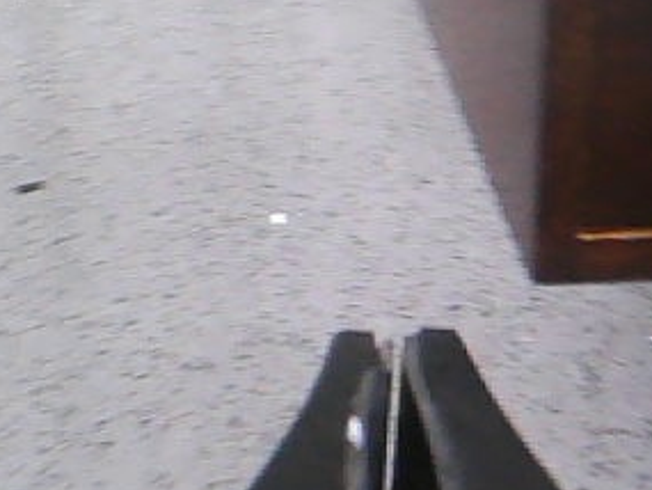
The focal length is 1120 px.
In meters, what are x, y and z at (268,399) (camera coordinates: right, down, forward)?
(-0.012, 0.033, 0.256)

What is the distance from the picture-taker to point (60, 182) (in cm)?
34.2

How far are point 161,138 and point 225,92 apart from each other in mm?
38

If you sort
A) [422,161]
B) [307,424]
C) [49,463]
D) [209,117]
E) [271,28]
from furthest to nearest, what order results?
[271,28] → [209,117] → [422,161] → [49,463] → [307,424]

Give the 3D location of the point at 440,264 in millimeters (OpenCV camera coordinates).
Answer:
(30, 5, 298)

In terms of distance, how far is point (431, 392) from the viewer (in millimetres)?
98

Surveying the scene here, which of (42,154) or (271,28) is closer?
(42,154)

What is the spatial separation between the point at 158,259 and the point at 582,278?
110 mm

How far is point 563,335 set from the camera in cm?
27.1

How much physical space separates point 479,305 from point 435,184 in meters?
0.062

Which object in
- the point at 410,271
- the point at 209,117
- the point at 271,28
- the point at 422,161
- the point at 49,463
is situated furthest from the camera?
the point at 271,28

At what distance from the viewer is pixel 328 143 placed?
359mm

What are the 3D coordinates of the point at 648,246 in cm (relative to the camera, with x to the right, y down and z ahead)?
(8.1, 0.0, 28.1)

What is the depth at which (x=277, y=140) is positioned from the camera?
36.2cm

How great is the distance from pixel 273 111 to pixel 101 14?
0.393 ft

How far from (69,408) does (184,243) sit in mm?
67

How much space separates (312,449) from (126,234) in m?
0.232

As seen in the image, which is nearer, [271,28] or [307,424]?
[307,424]

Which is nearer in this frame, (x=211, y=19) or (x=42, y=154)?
(x=42, y=154)

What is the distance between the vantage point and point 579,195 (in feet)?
0.900

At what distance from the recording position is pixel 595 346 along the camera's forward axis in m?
0.266

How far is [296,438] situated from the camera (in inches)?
3.61

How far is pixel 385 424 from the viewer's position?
0.095m
